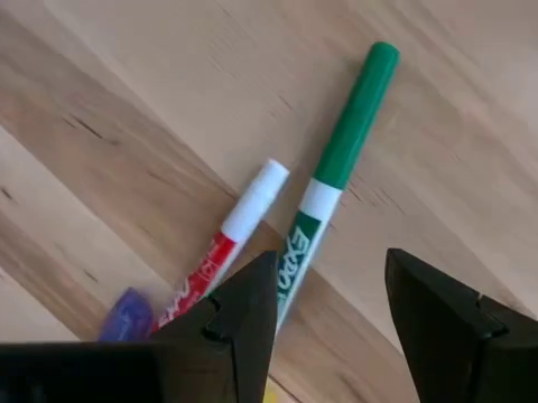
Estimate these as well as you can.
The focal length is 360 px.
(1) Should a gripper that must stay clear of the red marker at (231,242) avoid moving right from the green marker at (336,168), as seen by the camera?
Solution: no
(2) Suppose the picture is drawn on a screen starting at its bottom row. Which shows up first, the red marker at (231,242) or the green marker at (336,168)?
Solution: the red marker
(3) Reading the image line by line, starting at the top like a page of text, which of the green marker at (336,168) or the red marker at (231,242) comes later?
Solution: the red marker
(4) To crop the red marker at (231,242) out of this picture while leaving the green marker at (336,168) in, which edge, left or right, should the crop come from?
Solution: left
